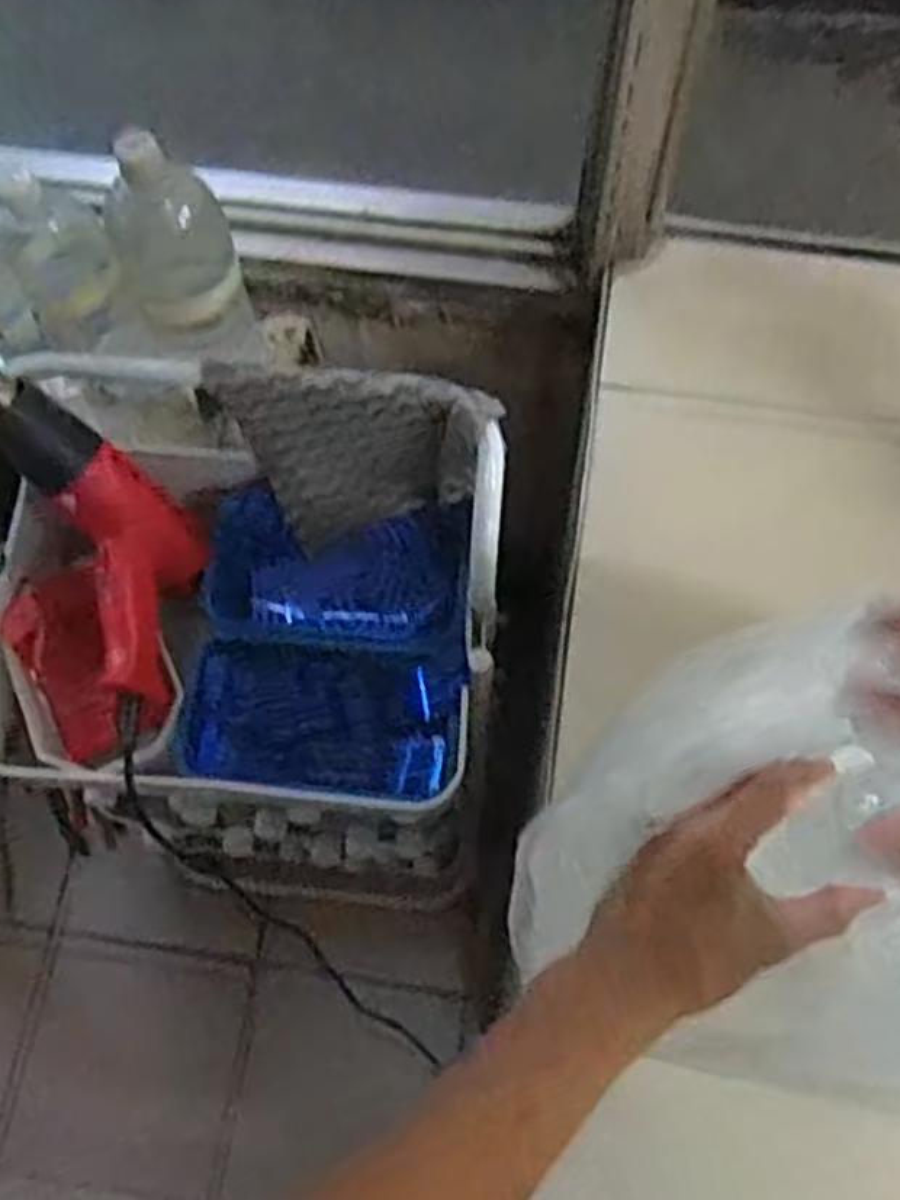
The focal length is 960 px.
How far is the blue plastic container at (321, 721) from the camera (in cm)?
77.4
